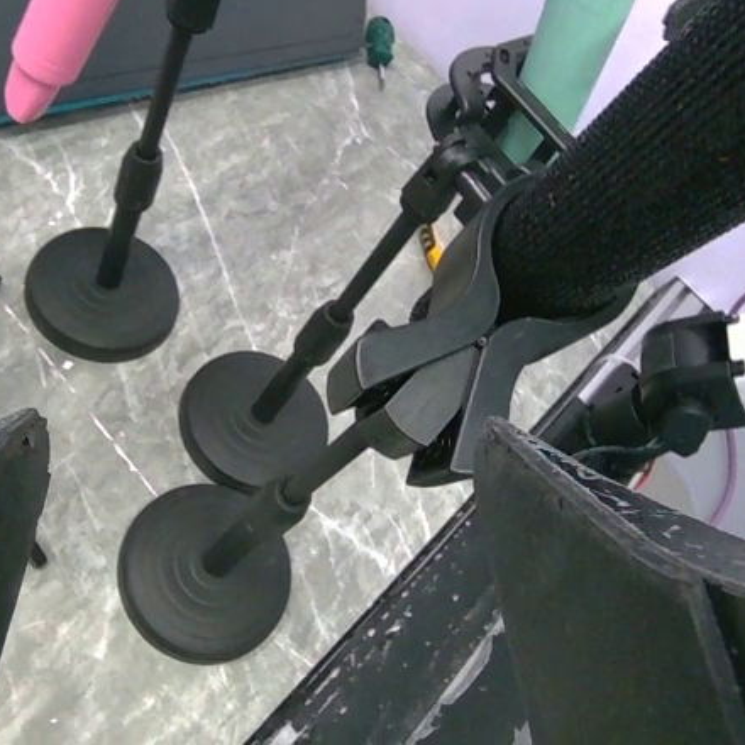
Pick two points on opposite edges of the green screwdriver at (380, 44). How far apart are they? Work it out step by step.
True size: about 7.8 cm
Endpoints: (380, 17), (380, 87)
Size in the image = 87 - 17 = 70 px
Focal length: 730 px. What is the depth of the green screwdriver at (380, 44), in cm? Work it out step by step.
Depth = focal length * true size / size in the image = 730 * 7.8 / 70 = 81.3 cm
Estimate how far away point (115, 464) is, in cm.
47.6
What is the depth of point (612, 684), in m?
0.09
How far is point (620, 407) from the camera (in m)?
0.60
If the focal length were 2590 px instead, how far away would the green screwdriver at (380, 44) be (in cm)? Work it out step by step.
Depth = focal length * true size / size in the image = 2590 * 7.8 / 70 = 288.6 cm
